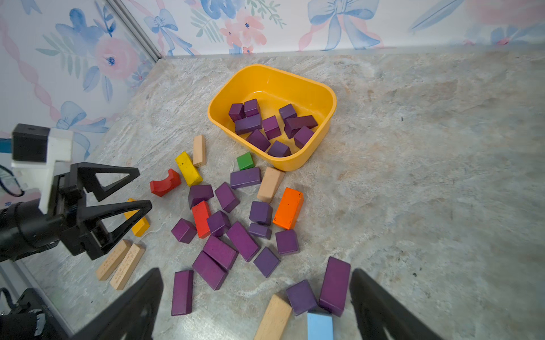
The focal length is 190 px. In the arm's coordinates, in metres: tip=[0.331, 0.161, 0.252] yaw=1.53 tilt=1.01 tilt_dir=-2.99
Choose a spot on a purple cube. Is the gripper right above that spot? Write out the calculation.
Purple cube: pixel (301, 298)
Where the gripper would land: (304, 285)
Error right in the image ≈ -0.005 m
Error up in the image ≈ -0.014 m
Image right, in the arm's axes = (cos(yaw), sin(yaw)) = (cos(1.53), sin(1.53)) = (0.041, 0.999)
Image up, in the arm's axes = (-sin(yaw), cos(yaw)) = (-0.999, 0.041)
Move = error right × image right + error up × image up = -0.005 × (0.041, 0.999) + (-0.014) × (-0.999, 0.041) = (0.014, -0.006) m
Target = tip + move = (0.331, 0.161) + (0.014, -0.006) = (0.345, 0.155) m
Length of the move = √(0.014² + (-0.006)²) = 0.015 m
Lined up (within 0.02 m)? 0.015 < 0.02, so yes
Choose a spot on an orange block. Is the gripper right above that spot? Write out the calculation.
Orange block: pixel (288, 210)
Where the gripper would land: (304, 285)
Error right in the image ≈ -0.016 m
Error up in the image ≈ 0.100 m
Image right, in the arm's axes = (cos(yaw), sin(yaw)) = (cos(1.53), sin(1.53)) = (0.041, 0.999)
Image up, in the arm's axes = (-sin(yaw), cos(yaw)) = (-0.999, 0.041)
Move = error right × image right + error up × image up = -0.016 × (0.041, 0.999) + 0.100 × (-0.999, 0.041) = (-0.101, -0.012) m
Target = tip + move = (0.331, 0.161) + (-0.101, -0.012) = (0.230, 0.149) m
Length of the move = √((-0.101)² + (-0.012)²) = 0.102 m
Lined up (within 0.02 m)? 0.102 ≥ 0.02, so no
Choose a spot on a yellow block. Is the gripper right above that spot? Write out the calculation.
Yellow block: pixel (188, 169)
Where the gripper would land: (304, 285)
Error right in the image ≈ -0.244 m
Error up in the image ≈ 0.217 m
Image right, in the arm's axes = (cos(yaw), sin(yaw)) = (cos(1.53), sin(1.53)) = (0.041, 0.999)
Image up, in the arm's axes = (-sin(yaw), cos(yaw)) = (-0.999, 0.041)
Move = error right × image right + error up × image up = -0.244 × (0.041, 0.999) + 0.217 × (-0.999, 0.041) = (-0.227, -0.235) m
Target = tip + move = (0.331, 0.161) + (-0.227, -0.235) = (0.104, -0.074) m
Length of the move = √((-0.227)² + (-0.235)²) = 0.327 m
Lined up (within 0.02 m)? 0.327 ≥ 0.02, so no
